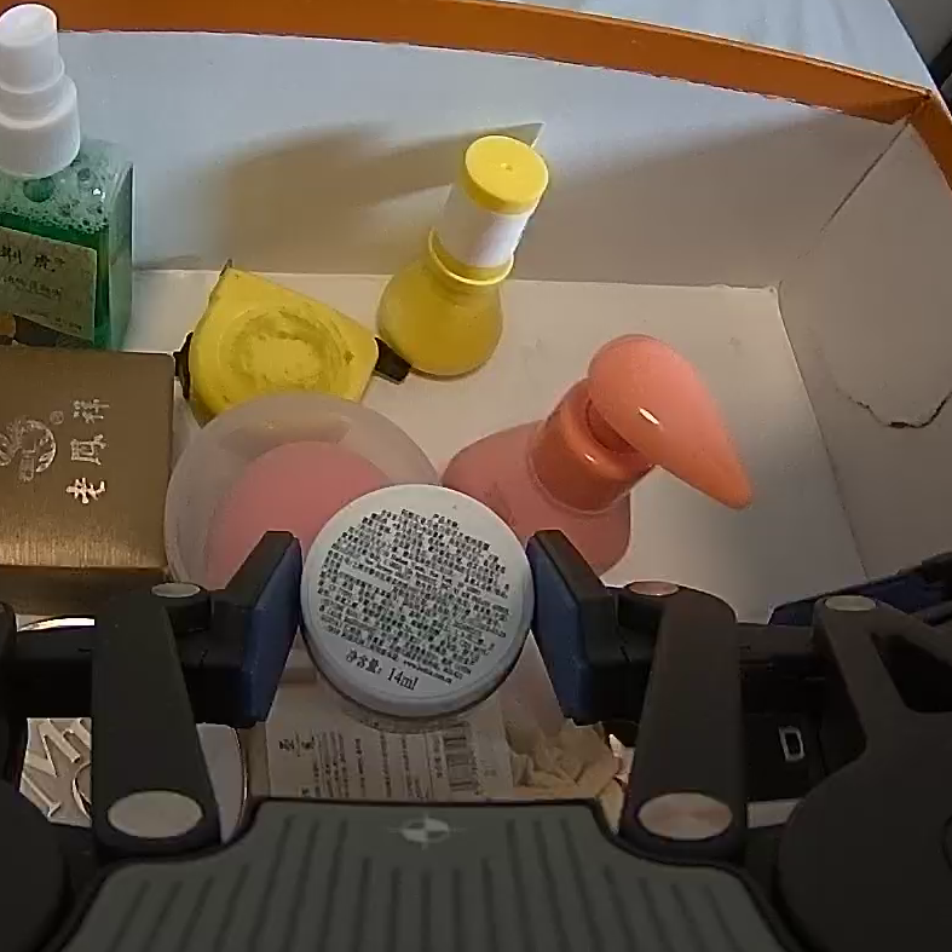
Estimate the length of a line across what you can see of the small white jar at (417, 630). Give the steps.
True size ≈ 3.5 cm
Edges: (417, 484), (417, 719)
Apparent size = 719 - 484 = 235 px
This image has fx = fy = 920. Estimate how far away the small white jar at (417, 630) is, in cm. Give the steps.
Distance = focal length · true size / apparent size = 920 · 3.5 / 235 = 13.7 cm
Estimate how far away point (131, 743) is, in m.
0.071
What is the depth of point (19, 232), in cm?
19.5
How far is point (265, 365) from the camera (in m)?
0.252
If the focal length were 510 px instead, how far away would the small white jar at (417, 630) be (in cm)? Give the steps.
Distance = focal length · true size / apparent size = 510 · 3.5 / 235 = 7.6 cm
